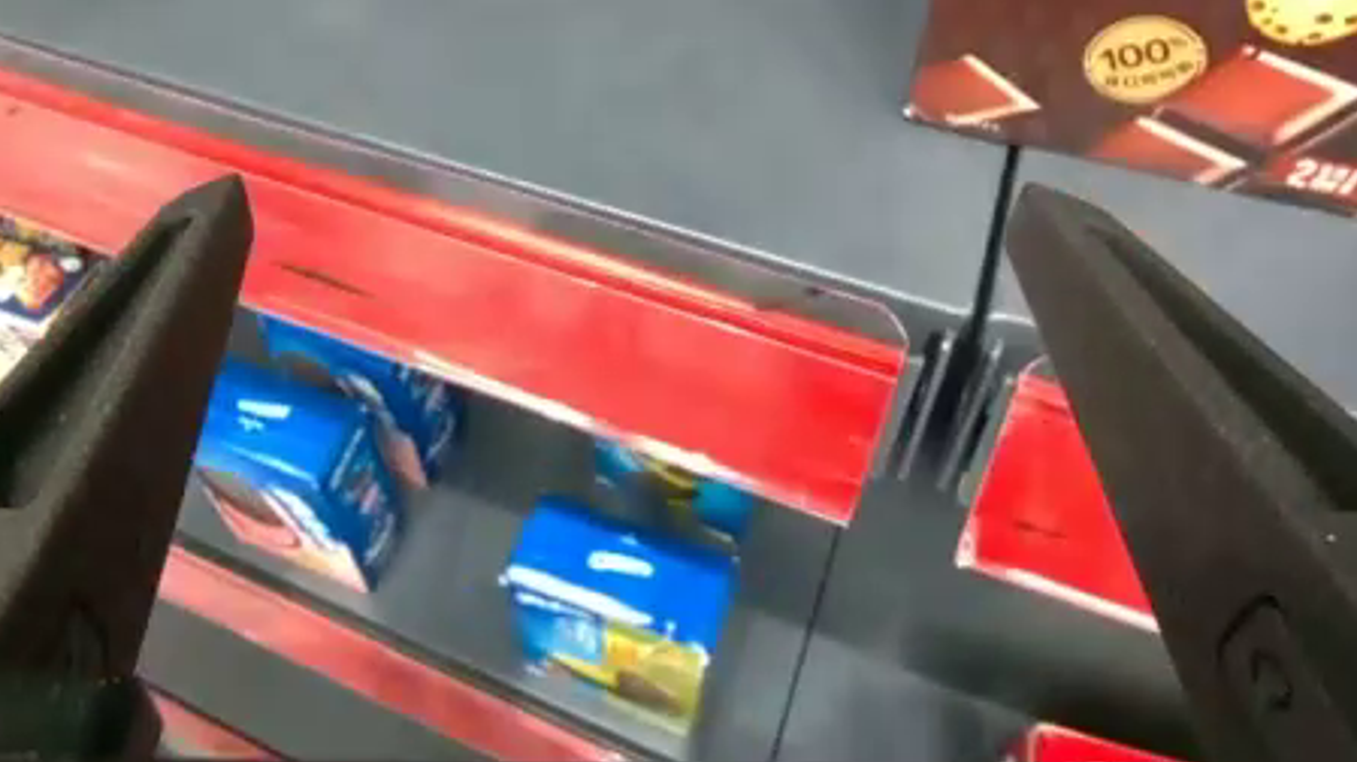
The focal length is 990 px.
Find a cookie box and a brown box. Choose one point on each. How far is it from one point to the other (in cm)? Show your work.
Cookie box: pixel (621, 591), depth ≈ 44.0 cm
Brown box: pixel (1231, 16), depth ≈ 17.4 cm
Gap in the image plane ≈ 21.8 cm
Depth gap = 44.0 - 17.4 = 26.6 cm
Total distance = sqrt(gap in the image plane^2 + depth gap^2) = sqrt(21.8^2 + 26.6^2) = 34.4 cm
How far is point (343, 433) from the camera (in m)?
0.48
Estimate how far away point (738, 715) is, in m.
0.53
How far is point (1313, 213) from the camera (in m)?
0.20
